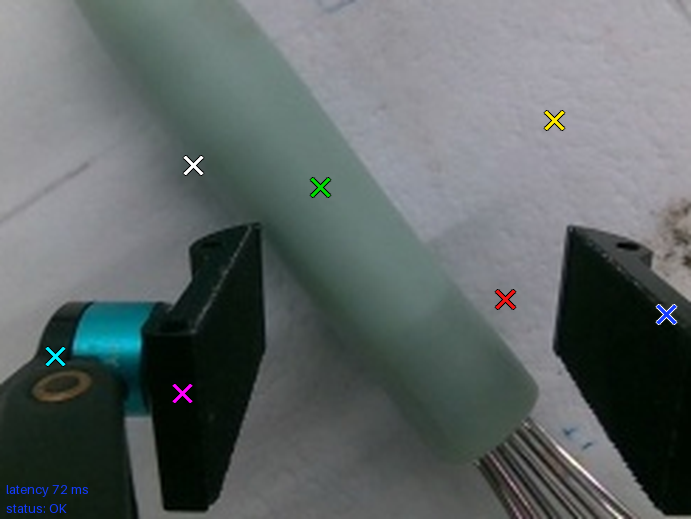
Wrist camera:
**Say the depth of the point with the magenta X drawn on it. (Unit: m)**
0.07

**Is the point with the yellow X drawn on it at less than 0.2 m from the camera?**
yes

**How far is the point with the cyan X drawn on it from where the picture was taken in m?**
0.08

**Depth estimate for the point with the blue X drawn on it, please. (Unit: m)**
0.07

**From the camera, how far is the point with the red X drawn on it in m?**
0.12

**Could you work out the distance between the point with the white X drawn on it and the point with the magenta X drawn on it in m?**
0.06

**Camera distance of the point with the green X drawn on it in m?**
0.09

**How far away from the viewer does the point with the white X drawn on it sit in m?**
0.12

